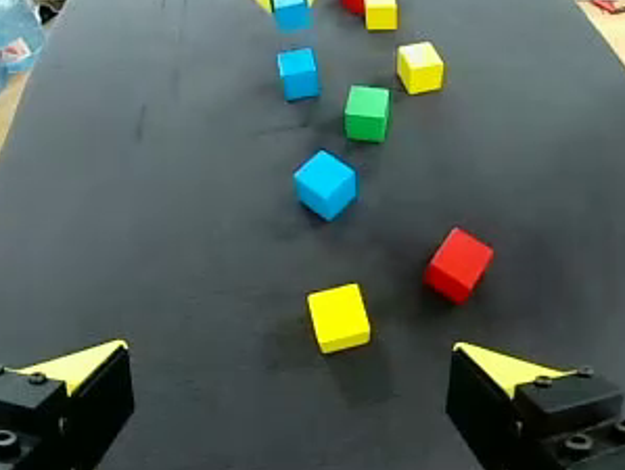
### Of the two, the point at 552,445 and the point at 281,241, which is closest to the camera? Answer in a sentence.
The point at 552,445 sits closer.

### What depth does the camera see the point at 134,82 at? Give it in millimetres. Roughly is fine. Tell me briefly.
Depth: 411mm.

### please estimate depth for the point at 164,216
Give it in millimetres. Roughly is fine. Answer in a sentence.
The depth is 329mm.

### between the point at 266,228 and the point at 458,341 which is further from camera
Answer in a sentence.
The point at 266,228 is further away.

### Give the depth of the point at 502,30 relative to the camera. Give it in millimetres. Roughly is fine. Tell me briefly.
389mm.

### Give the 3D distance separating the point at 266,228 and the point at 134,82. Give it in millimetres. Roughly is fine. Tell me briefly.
Somewhere around 234mm.

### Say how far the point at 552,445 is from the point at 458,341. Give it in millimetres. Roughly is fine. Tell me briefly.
About 201mm, straight-line.

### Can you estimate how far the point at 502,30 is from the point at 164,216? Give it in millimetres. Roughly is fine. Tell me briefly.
Close to 374mm.

